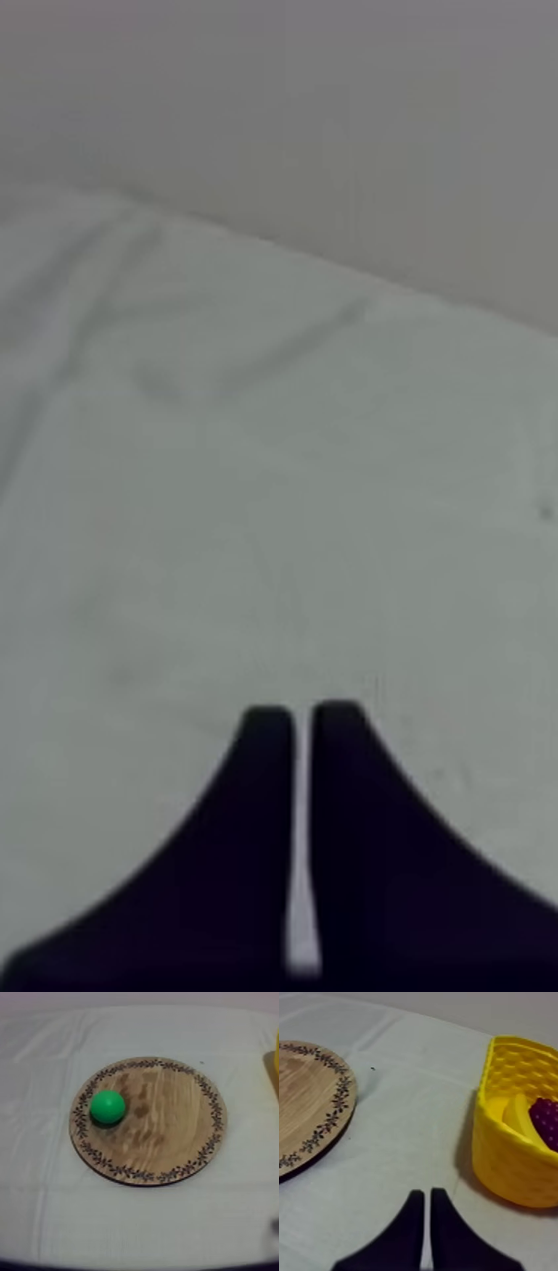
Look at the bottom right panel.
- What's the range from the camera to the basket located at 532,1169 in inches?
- ~10.2 inches
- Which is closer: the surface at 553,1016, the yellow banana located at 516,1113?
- the yellow banana located at 516,1113
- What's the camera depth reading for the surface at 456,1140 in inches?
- ~14.8 inches
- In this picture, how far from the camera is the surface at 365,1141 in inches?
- ~14.0 inches
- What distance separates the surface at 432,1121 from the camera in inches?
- ~15.5 inches
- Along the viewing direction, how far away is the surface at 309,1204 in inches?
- ~11.2 inches
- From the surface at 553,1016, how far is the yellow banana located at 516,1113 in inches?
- ~12.9 inches
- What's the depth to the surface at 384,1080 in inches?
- ~17.4 inches
